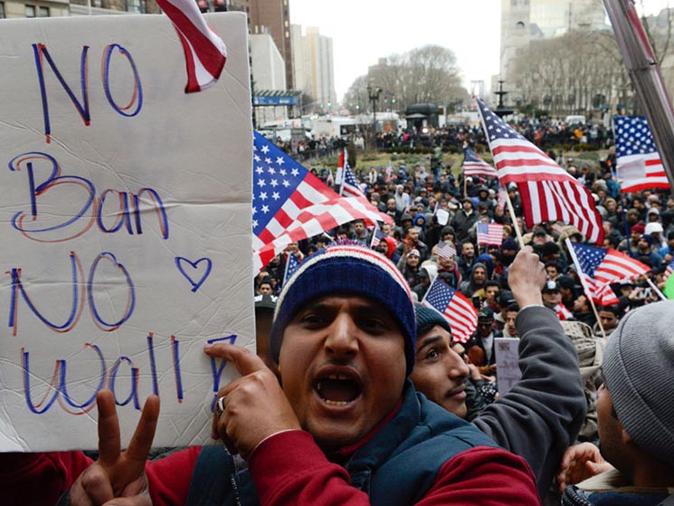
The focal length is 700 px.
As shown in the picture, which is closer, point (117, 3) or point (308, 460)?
point (308, 460)

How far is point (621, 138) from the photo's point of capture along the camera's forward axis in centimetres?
763

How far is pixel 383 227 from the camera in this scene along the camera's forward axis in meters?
14.0

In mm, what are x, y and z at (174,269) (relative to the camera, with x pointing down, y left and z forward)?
(36, 364, 1550)

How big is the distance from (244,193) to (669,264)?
8.69 metres

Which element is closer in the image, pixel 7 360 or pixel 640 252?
pixel 7 360

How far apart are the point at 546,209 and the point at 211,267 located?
182 inches

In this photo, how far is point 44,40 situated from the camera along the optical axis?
1.54 m

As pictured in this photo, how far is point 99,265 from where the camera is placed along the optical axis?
1548 mm

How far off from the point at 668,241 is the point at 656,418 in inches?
424

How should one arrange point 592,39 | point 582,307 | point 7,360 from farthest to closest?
point 592,39 → point 582,307 → point 7,360

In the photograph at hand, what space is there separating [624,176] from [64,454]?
7007mm

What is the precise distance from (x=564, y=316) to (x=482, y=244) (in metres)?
5.22

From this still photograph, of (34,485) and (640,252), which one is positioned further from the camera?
(640,252)

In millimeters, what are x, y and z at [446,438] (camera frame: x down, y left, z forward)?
(380, -224, 1436)

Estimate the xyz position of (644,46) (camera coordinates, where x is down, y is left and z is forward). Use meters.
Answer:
(-0.53, -0.80, 1.83)

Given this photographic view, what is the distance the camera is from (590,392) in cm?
345

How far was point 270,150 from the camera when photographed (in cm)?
538

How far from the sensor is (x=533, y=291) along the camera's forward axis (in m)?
2.59

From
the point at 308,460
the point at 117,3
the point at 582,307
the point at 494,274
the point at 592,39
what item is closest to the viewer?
the point at 308,460

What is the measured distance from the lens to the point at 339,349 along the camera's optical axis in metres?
1.47

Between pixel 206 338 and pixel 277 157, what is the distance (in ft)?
13.0

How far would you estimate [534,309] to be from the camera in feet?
8.16
